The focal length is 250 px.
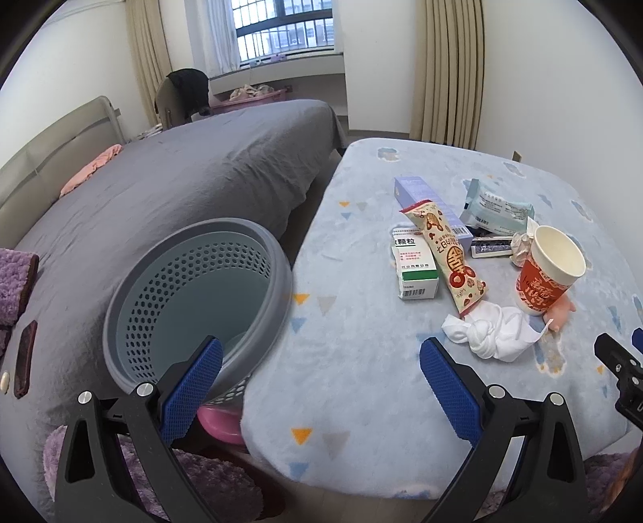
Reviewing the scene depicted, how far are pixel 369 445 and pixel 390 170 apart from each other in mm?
437

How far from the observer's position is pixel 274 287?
231mm

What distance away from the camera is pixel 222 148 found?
1.867 ft

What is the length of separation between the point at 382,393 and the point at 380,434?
1.37 inches

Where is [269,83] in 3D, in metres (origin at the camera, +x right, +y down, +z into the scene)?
(-0.548, -1.917, 1.981)

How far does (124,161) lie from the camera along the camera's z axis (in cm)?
91.0

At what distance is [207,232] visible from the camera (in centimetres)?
33.9

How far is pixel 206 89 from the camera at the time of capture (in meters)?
1.457

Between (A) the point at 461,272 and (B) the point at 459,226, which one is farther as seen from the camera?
(B) the point at 459,226

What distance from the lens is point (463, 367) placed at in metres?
0.080

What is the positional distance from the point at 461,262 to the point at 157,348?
42.6cm

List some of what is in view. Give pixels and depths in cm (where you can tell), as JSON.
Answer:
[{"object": "window", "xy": [281, 28]}, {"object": "dark chair", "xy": [187, 94], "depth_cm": 134.9}, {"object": "pink cloth", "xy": [90, 169]}, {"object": "grey bed", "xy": [181, 169], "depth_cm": 50.9}]

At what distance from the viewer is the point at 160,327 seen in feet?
1.092

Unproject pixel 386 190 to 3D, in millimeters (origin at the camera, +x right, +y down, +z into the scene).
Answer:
(105, -129, 379)

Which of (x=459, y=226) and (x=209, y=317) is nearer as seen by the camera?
(x=459, y=226)

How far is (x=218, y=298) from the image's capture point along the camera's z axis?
41.9 centimetres

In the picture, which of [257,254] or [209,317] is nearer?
[257,254]

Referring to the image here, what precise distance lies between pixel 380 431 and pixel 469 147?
2.043 m
